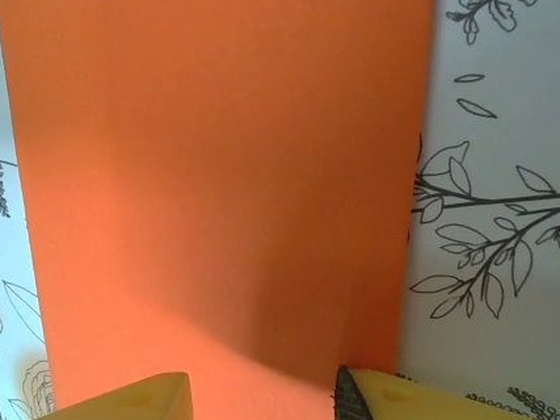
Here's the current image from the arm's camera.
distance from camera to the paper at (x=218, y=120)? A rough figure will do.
~94 mm
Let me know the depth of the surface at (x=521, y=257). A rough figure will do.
~79 mm
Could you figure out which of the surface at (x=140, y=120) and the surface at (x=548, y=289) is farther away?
The surface at (x=140, y=120)
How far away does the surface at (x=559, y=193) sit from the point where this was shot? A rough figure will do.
~74 mm
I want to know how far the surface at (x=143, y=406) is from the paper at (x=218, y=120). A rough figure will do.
~50 mm
